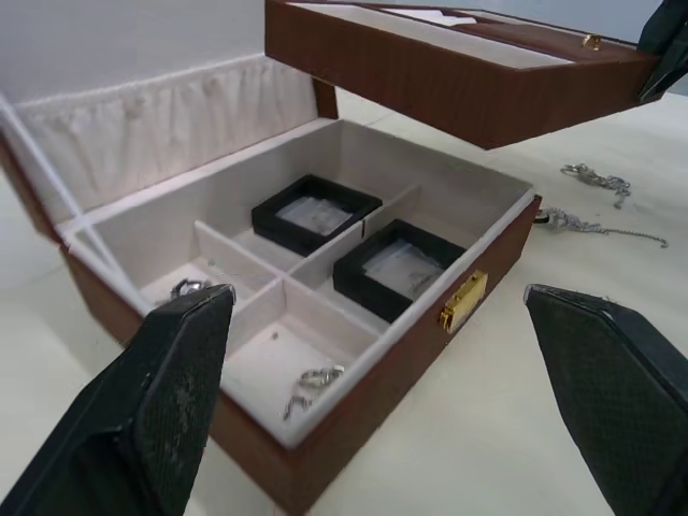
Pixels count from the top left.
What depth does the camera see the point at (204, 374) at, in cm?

8.1 cm

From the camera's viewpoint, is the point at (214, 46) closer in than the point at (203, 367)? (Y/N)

N

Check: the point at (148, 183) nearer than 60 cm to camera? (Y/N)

Y

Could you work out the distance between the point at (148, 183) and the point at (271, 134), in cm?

10.2 cm

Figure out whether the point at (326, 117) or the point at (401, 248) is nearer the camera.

the point at (401, 248)

